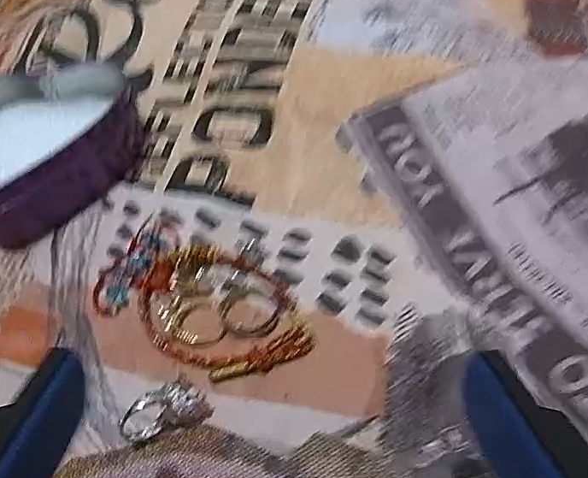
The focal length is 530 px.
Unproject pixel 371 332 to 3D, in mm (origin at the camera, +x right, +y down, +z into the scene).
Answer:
(29, 34, 191)

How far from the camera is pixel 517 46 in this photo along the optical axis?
0.306 meters

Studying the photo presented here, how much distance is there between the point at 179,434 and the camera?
0.163 meters

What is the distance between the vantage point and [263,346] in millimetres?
188

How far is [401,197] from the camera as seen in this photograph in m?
0.231

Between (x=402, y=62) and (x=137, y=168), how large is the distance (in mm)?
148

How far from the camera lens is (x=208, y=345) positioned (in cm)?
18.8

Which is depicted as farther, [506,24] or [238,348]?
[506,24]

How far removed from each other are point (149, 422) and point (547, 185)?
0.650ft

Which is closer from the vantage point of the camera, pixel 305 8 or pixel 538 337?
pixel 538 337

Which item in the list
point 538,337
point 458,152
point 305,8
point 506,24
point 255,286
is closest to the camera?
point 538,337

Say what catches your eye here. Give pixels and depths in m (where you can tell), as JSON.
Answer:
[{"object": "silver ring", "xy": [158, 408]}, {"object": "bedspread", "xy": [586, 184], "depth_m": 0.223}]

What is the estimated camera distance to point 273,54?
0.272 m

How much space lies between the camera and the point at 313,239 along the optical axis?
0.221 metres

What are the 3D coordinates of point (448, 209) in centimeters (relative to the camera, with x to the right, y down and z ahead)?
(6.8, -1.2, 22.6)

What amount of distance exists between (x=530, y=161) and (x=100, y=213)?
20.3 cm

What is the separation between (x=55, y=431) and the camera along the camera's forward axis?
92mm
